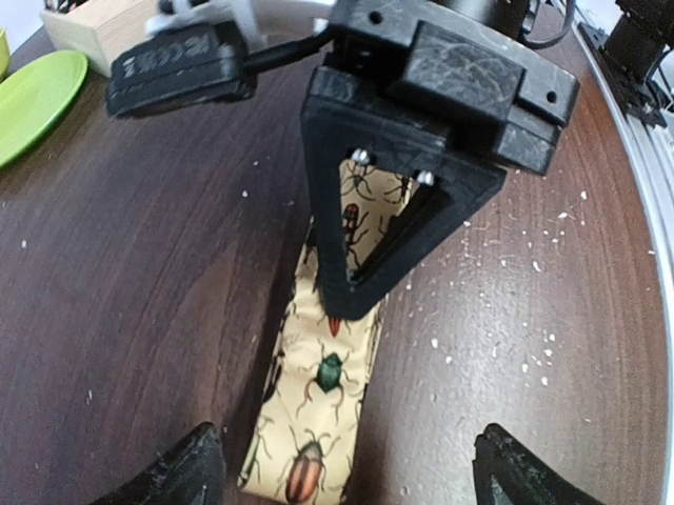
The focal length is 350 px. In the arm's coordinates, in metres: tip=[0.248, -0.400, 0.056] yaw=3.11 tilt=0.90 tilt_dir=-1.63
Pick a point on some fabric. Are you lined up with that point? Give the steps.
Fabric: pixel (300, 452)
Spot straight below the gripper: (346, 443)
Error right in the picture: about -0.016 m
Error up in the picture: about -0.004 m
Picture right, in the arm's axes = (cos(yaw), sin(yaw)) = (cos(3.11), sin(3.11)) = (-1.000, 0.032)
Picture up, in the arm's axes = (-sin(yaw), cos(yaw)) = (-0.032, -1.000)
Move = error right * picture right + error up * picture up = -0.016 * (-1.000, 0.032) + (-0.004) * (-0.032, -1.000) = (0.016, 0.003) m
New position = tip + move = (0.248, -0.400) + (0.016, 0.003) = (0.264, -0.397) m
Length of the move = sqrt(0.016^2 + 0.003^2) = 0.016 m
Lined up (within 0.02 m)? 0.016 < 0.02, so yes
